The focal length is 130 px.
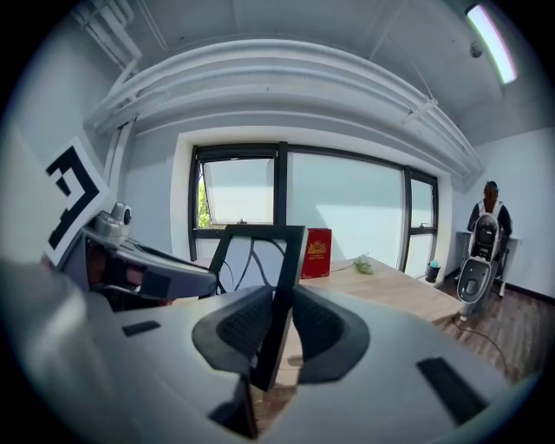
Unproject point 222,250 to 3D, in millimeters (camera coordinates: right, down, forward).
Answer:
(-68, 35, 144)

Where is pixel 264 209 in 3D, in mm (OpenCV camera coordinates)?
(-188, -130, 1478)

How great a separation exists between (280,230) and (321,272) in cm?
64.8

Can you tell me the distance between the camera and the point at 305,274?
2.173ft

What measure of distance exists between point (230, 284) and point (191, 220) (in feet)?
4.317

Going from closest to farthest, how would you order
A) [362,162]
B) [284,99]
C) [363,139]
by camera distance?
[284,99], [363,139], [362,162]

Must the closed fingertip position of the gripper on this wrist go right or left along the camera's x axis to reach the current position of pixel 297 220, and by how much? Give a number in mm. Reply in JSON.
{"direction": "right", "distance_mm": 182}

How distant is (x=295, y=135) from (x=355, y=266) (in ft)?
3.774

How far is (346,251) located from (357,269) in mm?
685

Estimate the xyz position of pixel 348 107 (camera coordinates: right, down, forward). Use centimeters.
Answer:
(58.5, -97.9, 84.8)

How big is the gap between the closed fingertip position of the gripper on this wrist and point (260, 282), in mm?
18

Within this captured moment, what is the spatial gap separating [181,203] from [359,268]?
1.493 meters

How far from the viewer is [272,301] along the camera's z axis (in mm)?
106

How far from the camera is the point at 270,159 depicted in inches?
48.86

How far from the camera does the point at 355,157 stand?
49.29 inches

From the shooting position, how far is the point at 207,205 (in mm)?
1412

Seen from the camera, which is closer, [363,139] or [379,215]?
[363,139]

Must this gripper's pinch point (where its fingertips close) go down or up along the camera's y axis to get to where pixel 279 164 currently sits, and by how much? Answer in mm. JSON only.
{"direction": "up", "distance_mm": 585}

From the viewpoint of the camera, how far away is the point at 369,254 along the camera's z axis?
4.537 ft

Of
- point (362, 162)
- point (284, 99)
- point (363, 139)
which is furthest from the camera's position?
point (362, 162)

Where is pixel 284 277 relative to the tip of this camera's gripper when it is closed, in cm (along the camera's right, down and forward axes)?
(1.0, -0.1, 0.7)

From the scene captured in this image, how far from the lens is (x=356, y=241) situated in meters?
1.363

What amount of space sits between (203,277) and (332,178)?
56.97 inches

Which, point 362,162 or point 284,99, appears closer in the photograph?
point 284,99

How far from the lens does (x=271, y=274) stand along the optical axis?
0.118 m

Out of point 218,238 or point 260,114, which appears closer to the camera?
point 260,114

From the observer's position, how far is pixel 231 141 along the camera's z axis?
3.698 ft
